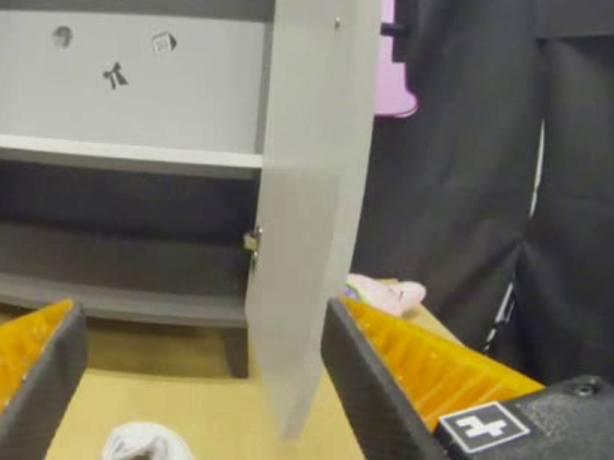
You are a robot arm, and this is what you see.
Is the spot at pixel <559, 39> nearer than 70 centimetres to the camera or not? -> no
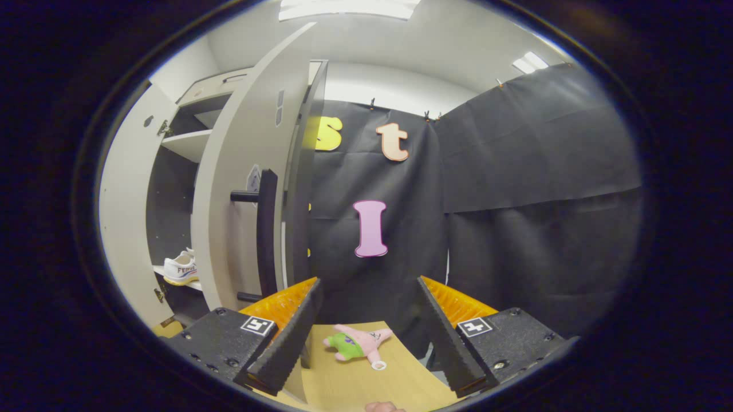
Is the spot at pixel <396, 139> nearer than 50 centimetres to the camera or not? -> no
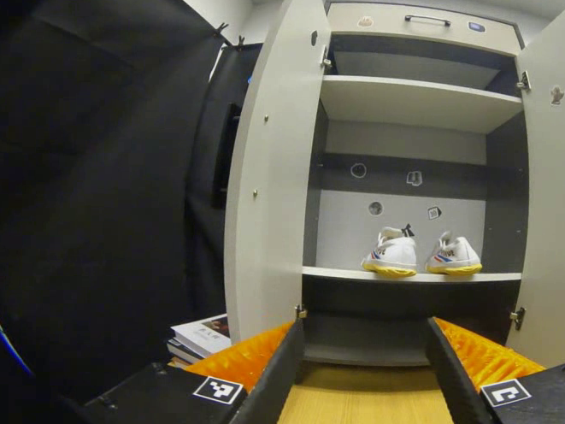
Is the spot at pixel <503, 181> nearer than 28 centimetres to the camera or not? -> no
